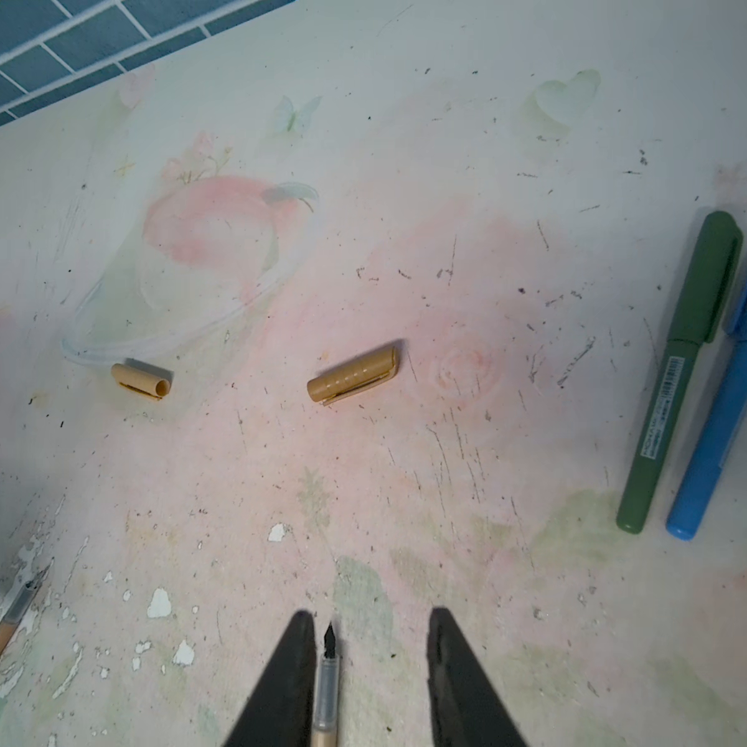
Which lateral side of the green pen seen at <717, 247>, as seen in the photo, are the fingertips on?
left

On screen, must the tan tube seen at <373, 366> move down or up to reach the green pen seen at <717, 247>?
up

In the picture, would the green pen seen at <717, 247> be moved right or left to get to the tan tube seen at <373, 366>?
left

